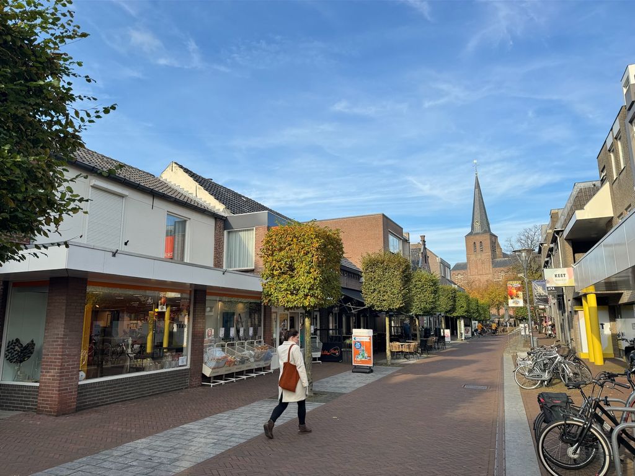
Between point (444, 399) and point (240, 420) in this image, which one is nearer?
point (240, 420)

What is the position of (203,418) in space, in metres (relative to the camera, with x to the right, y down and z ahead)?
(-2.27, 3.57, 8.56)

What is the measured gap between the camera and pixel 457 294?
42.7 m

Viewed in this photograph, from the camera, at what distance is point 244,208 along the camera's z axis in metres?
20.6

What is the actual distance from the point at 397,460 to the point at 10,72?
660 cm

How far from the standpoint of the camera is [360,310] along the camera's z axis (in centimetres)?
2383

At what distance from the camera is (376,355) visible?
77.9ft

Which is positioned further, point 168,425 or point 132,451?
point 168,425

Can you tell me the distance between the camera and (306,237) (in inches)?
443

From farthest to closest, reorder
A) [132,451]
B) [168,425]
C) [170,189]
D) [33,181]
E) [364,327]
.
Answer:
[364,327] > [170,189] > [168,425] > [132,451] > [33,181]

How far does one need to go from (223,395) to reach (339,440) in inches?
197

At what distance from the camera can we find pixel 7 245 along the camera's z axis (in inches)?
169

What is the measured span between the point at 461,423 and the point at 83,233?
34.3ft

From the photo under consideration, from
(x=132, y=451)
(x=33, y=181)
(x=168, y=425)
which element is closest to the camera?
(x=33, y=181)

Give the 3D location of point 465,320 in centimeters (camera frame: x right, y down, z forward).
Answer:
(2081, 1165, 6078)

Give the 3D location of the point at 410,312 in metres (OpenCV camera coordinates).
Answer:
(5.27, 4.22, 24.41)

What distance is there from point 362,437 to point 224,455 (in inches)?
91.1

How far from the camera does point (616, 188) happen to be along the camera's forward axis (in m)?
16.5

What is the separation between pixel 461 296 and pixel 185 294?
1436 inches

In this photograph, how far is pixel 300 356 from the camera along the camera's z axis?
23.7 feet

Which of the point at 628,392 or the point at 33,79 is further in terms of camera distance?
the point at 628,392

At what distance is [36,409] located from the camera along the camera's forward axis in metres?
8.76

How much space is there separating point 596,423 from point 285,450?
4122mm
